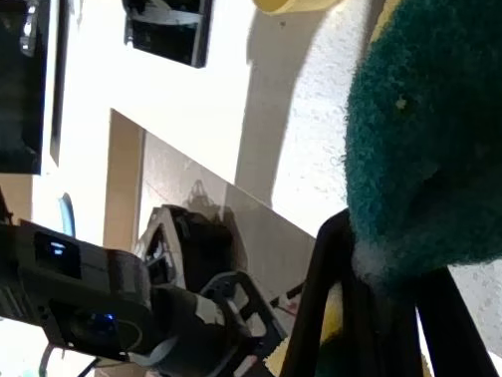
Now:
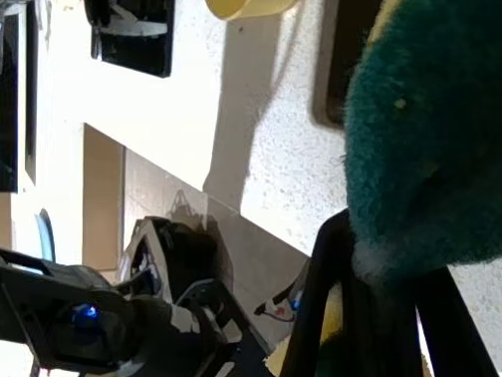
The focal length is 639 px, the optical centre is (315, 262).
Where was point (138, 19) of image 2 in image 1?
[172, 8]
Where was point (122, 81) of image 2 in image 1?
[153, 69]
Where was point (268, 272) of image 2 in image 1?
[282, 266]
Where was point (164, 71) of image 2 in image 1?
[198, 61]
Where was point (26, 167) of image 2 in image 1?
[51, 149]
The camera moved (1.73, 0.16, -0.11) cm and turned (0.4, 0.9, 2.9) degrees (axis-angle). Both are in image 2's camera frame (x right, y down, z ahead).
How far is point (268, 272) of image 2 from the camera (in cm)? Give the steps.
In image 1: (282, 266)
Lens distortion: small
With the camera's turn undone = (282, 266) rotated by (-0.4, -0.9, -2.9) degrees = (272, 272)
Shift in x = 272 - 268 = 4 px, too small to triangulate
Depth by eye ≈ 227.7 cm
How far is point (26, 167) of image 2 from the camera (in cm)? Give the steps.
In image 1: (51, 149)
Lens distortion: small
With the camera's turn undone = (51, 149) rotated by (-0.4, -0.9, -2.9) degrees = (34, 167)
Shift in x = 34 - 26 = 8 px, too small to triangulate
Depth by eye ≈ 140.2 cm
